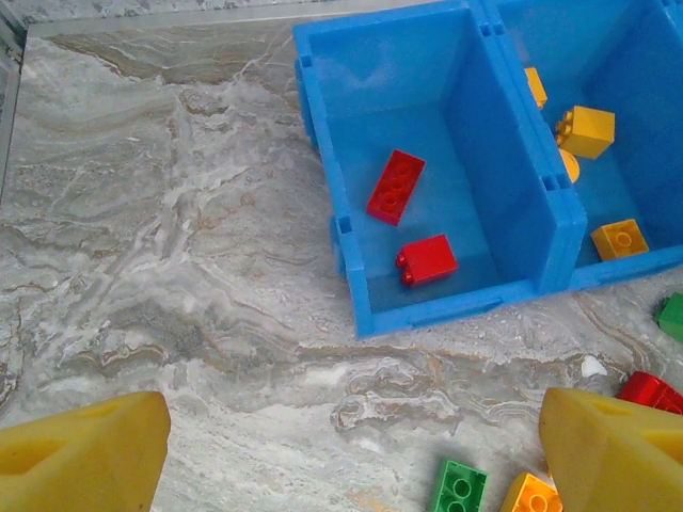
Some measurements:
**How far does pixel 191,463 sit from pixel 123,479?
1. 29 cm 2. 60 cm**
1

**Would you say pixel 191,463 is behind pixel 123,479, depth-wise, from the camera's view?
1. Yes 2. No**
1

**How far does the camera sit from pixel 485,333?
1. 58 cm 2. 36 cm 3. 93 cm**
2

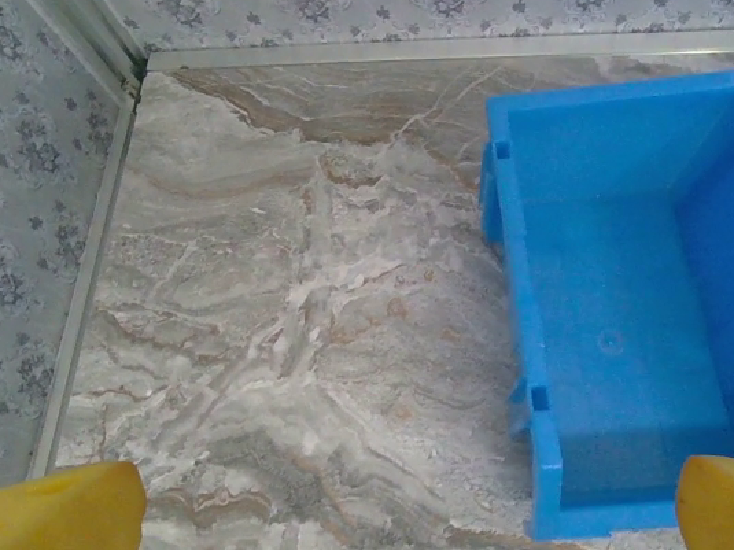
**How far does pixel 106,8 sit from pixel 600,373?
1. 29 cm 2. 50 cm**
2

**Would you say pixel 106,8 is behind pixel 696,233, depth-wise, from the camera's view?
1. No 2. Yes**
2

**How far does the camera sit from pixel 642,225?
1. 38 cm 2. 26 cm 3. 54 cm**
1

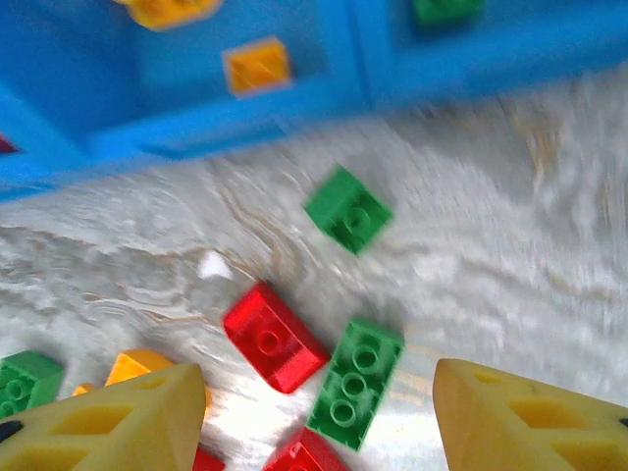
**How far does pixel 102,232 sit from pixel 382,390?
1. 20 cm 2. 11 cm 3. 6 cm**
1

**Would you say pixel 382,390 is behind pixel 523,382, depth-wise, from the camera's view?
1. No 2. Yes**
2

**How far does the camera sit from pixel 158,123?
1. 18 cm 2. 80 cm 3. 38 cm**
1

